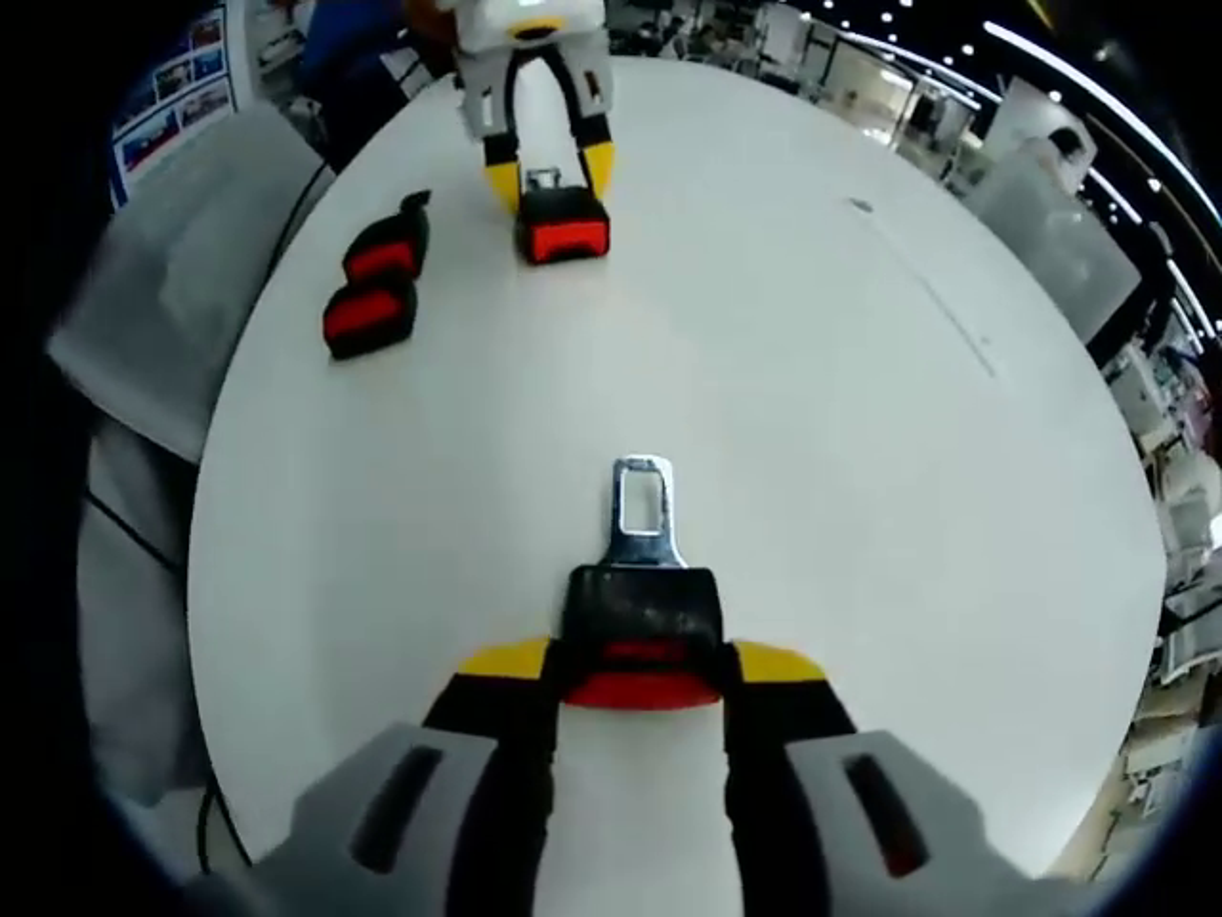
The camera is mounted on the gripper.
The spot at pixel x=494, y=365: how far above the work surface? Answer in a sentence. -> It's 0.0 inches up.
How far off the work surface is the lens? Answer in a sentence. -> The camera is at 5.8 inches.
